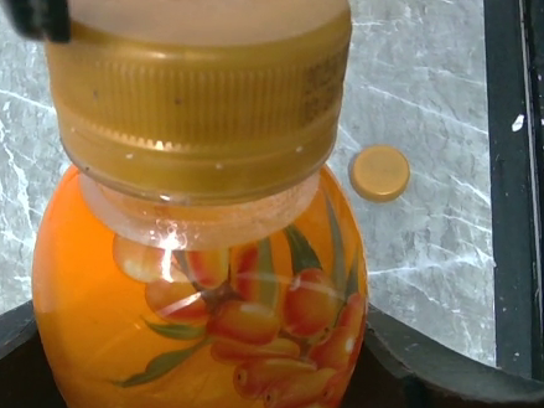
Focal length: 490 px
Question: Tell me the distance between the camera and pixel (89,407). Measure in cm. Just the number.
Answer: 8

Question: Which is at a greater distance from the camera, pixel (124,199) or pixel (475,199)?
Answer: pixel (475,199)

Question: Let me know the depth of pixel (530,362). Measure in cm. Just the number.
Answer: 32

Question: does pixel (62,390) sit further than 6 cm away from the lens
Return a boolean.
Answer: true

Question: What depth would a depth sensor at the camera report for pixel (86,289) (cm)? Just the number.
Answer: 7

Question: I want to know how far pixel (477,390) is from the camera. Measure in cm. Just the number.
Answer: 7

